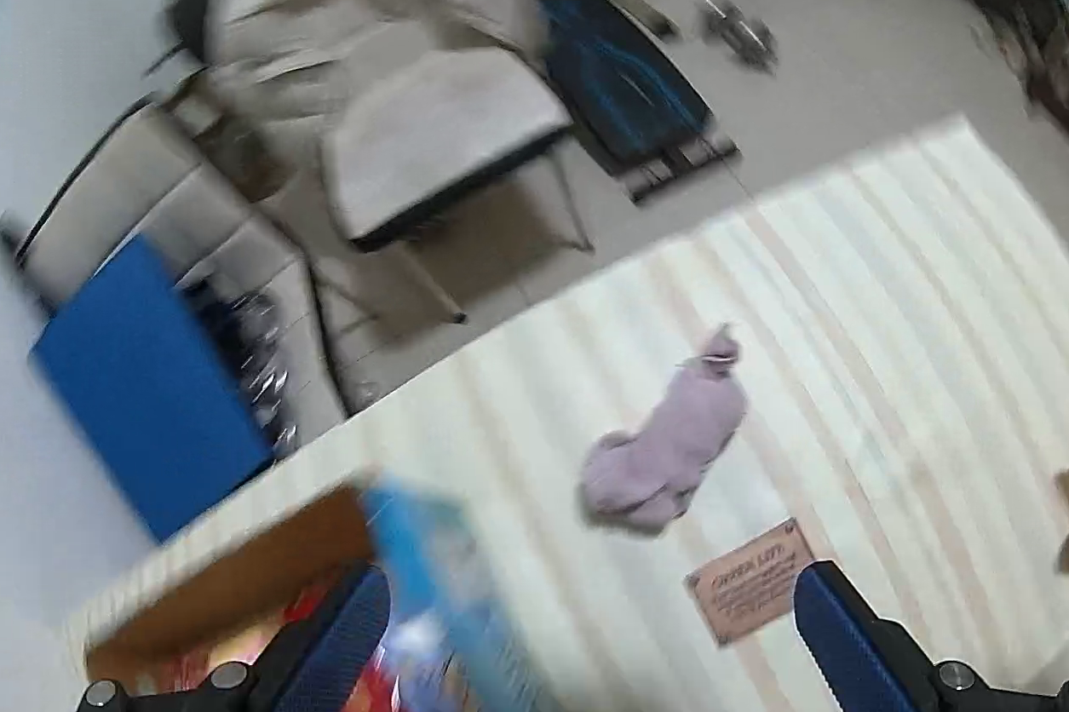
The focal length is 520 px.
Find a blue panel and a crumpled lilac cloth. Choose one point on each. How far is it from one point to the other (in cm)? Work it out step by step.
Blue panel: at (152, 381), depth ≈ 58.8 cm
Crumpled lilac cloth: at (667, 454), depth ≈ 28.3 cm
Difference in the image plane ≈ 72.5 cm
Depth difference = 58.8 - 28.3 = 30.5 cm
Distance = sqrt(difference in the image plane^2 + depth difference^2) = sqrt(72.5^2 + 30.5^2) = 78.7 cm
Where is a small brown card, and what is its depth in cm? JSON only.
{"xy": [756, 590], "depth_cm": 25.7}
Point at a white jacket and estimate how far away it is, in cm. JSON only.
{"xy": [382, 32], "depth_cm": 77.1}
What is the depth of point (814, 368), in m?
0.28
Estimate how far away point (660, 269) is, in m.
0.32
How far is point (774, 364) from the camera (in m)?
0.29
